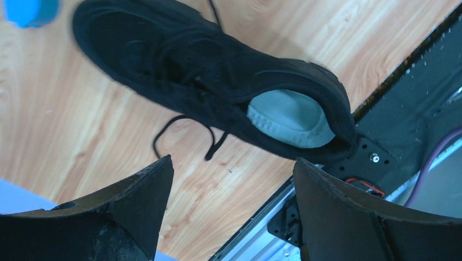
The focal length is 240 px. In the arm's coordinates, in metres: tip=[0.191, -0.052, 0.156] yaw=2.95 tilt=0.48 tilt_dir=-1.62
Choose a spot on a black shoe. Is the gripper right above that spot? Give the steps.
Black shoe: pixel (270, 99)
Spot straight below the gripper: (237, 130)
Error right in the picture ≈ 0.029 m
Error up in the picture ≈ 0.013 m
Picture right, in the arm's axes = (cos(yaw), sin(yaw)) = (cos(2.95), sin(2.95)) = (-0.982, 0.190)
Picture up, in the arm's axes = (-sin(yaw), cos(yaw)) = (-0.190, -0.982)
Move = error right * picture right + error up * picture up = 0.029 * (-0.982, 0.190) + 0.013 * (-0.190, -0.982) = (-0.031, -0.007) m
Goal = tip + move = (0.191, -0.052) + (-0.031, -0.007) = (0.160, -0.059) m
Distance to move = sqrt((-0.031)^2 + (-0.007)^2) = 0.032 m
Lined up (within 0.02 m)? 0.032 >= 0.02, so no
